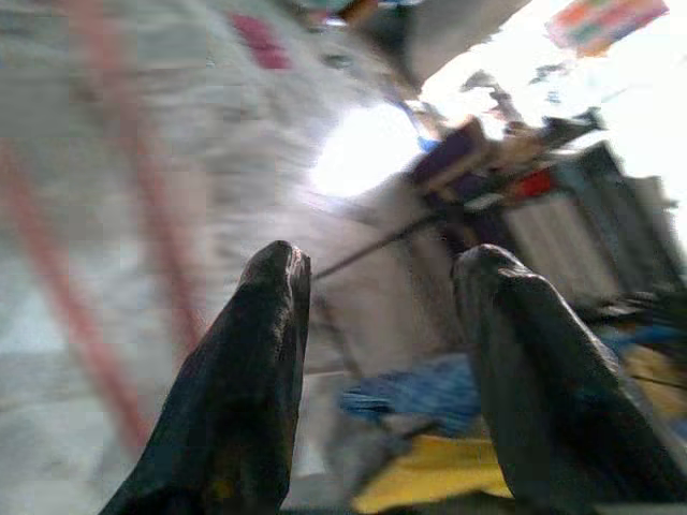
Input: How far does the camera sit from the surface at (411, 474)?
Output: 81.8 cm
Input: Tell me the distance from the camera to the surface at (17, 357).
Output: 75.9 cm
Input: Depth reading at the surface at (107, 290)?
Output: 86.5 cm
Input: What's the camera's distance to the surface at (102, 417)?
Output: 80.0 cm
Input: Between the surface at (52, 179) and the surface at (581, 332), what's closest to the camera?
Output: the surface at (581, 332)
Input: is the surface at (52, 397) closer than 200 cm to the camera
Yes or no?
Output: yes
